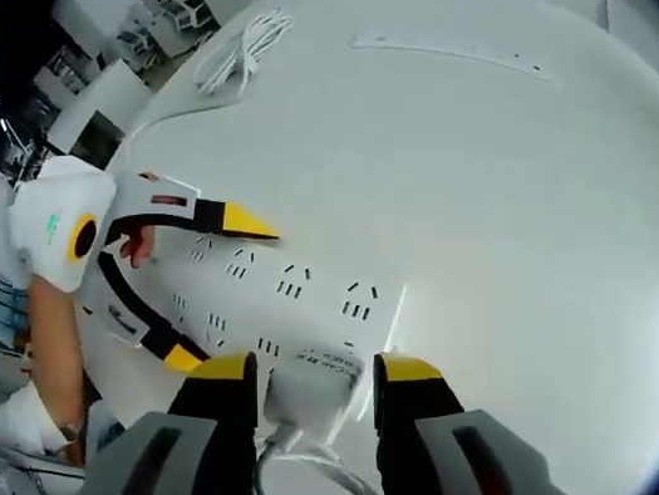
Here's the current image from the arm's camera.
Is the spot at pixel (378, 82) less than 0.1 m away from where the picture was taken? (Y/N) N
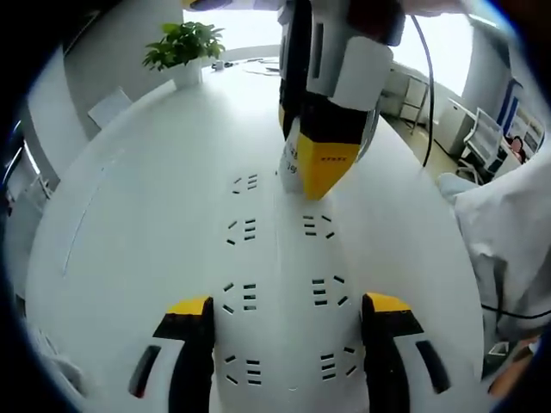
Is the white desk located at (129, 190) less than 0.4 m away from where the picture was taken? (Y/N) Y
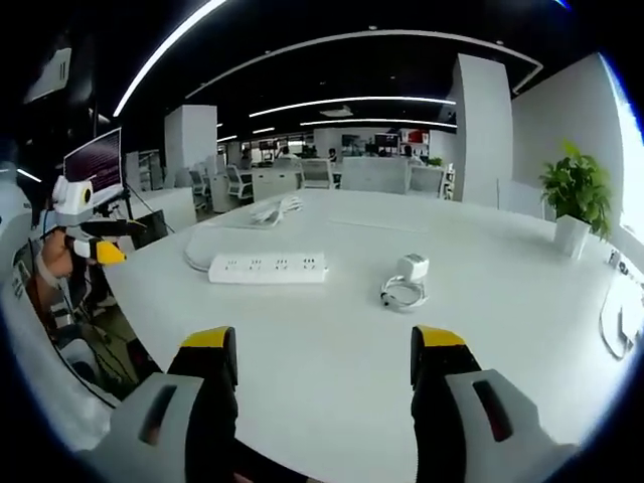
Is the charger located at (410, 268) less than 0.6 m away from where the picture was taken? (Y/N) Y
